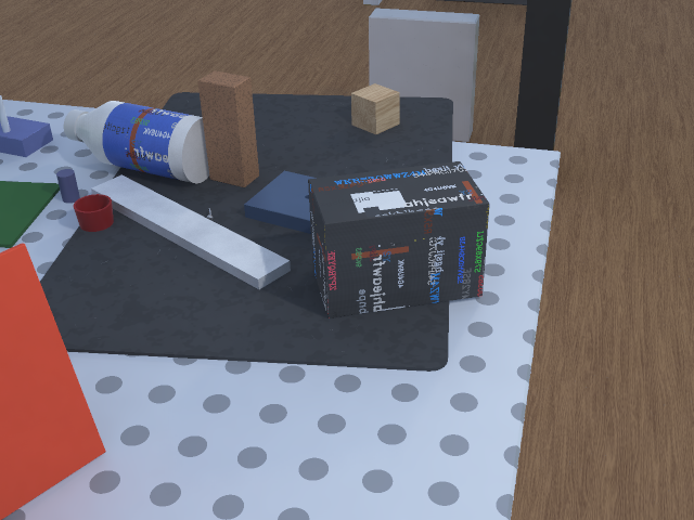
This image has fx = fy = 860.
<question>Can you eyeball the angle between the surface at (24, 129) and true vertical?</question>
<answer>90 degrees</answer>
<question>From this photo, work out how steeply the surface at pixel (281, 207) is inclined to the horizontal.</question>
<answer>2 degrees</answer>
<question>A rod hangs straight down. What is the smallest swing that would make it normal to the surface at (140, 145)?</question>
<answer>71 degrees</answer>
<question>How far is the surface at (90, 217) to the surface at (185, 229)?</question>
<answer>8.3 centimetres</answer>
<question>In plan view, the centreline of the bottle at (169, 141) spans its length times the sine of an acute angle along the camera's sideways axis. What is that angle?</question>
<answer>64 degrees</answer>
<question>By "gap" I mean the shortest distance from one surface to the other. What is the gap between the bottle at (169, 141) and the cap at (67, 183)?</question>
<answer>3.7 centimetres</answer>
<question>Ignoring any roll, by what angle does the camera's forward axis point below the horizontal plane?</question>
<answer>34 degrees</answer>
